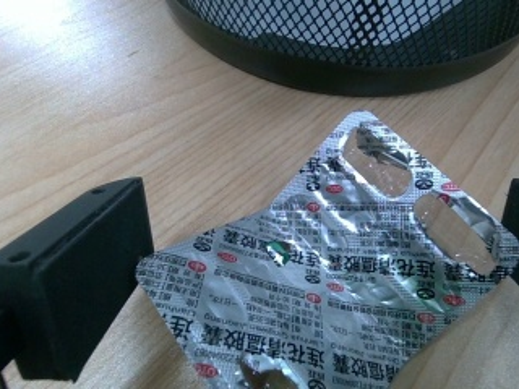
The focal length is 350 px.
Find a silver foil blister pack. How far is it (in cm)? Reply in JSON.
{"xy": [310, 292], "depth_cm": 9.0}
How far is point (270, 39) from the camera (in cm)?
13.0
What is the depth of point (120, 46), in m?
0.14
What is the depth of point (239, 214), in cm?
11.0
